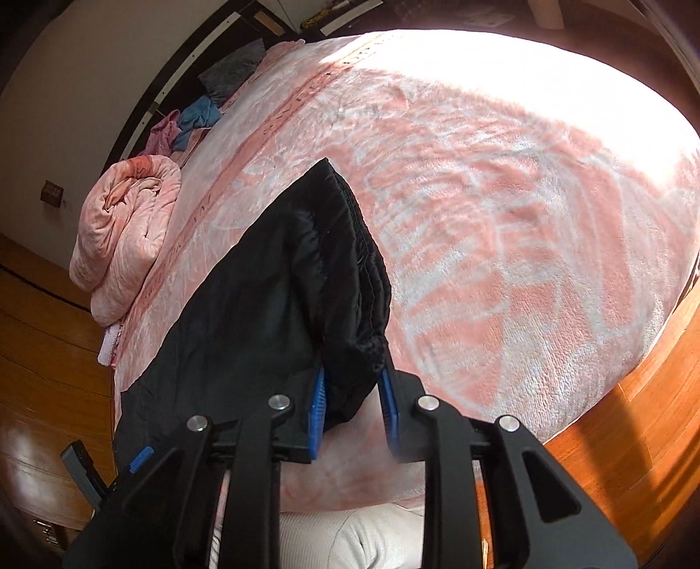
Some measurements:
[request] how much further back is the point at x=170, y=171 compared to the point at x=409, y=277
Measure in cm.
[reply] 70.5cm
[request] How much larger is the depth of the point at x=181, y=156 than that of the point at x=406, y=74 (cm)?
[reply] 88.9cm
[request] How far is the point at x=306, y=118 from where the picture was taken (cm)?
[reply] 35.5cm
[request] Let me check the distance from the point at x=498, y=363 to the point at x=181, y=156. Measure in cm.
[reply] 164.6cm
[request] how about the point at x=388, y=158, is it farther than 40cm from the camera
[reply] No
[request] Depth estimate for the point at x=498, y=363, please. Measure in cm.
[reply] 11.1cm
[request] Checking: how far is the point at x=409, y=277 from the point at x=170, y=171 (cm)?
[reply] 116.9cm
